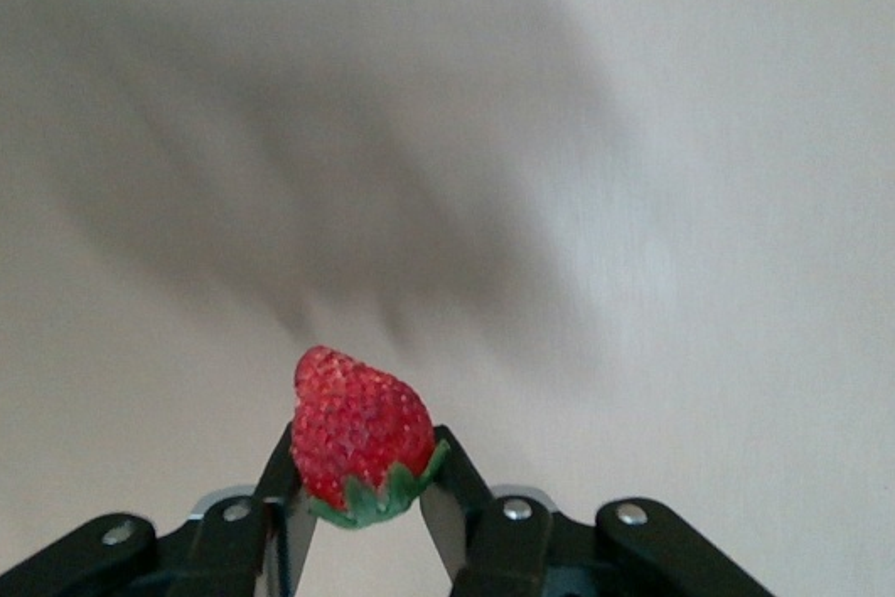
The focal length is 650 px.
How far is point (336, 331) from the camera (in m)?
0.212
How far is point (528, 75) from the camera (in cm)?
19.0
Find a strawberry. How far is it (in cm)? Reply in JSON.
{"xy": [366, 451], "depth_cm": 13.1}
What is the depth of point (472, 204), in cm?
19.9
